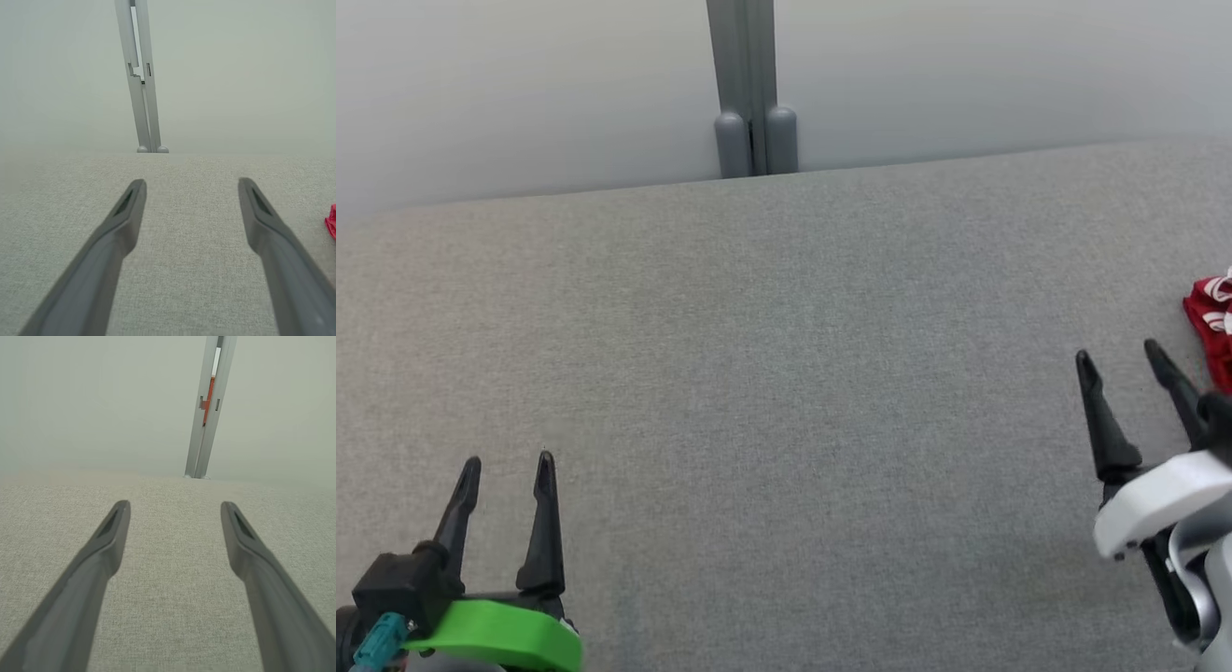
The spot at (283, 159) has a depth from the camera of 42 cm.
Between the spot at (32, 115) and the spot at (78, 58), the greater distance from the camera belongs to the spot at (32, 115).
The estimated depth of the spot at (10, 83) from the camera is 76 cm.
